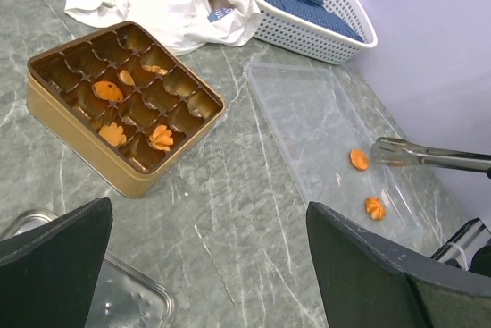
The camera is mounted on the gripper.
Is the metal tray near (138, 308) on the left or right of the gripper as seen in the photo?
left
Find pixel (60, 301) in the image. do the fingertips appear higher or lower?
higher
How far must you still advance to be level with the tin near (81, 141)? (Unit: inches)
7 in
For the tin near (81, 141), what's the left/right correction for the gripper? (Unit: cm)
left: 15 cm
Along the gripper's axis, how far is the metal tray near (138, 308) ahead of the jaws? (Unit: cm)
3 cm
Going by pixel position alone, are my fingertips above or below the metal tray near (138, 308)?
above
